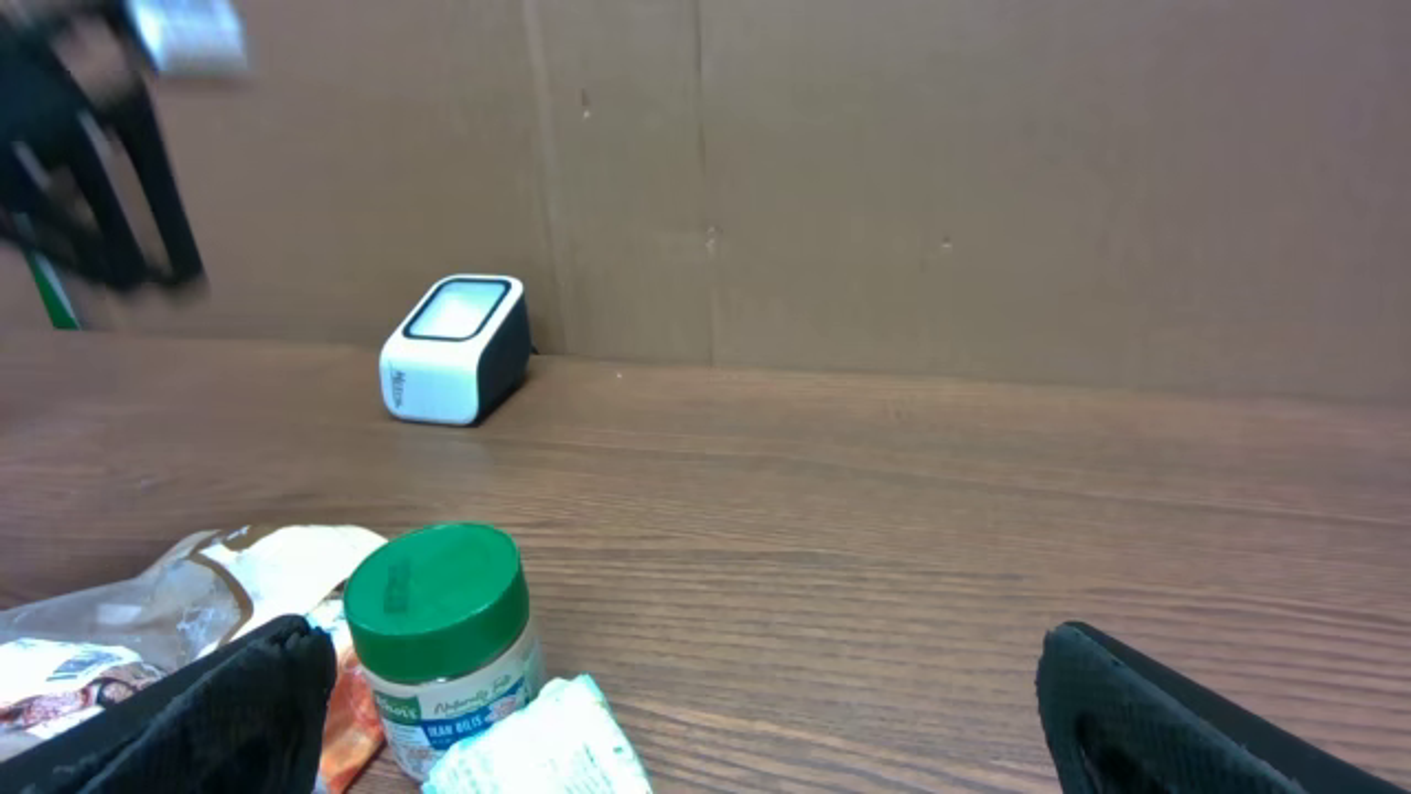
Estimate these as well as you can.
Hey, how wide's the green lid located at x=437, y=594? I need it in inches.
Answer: I'd estimate 2.4 inches.
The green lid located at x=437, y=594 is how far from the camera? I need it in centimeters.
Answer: Approximately 26.2 centimeters.
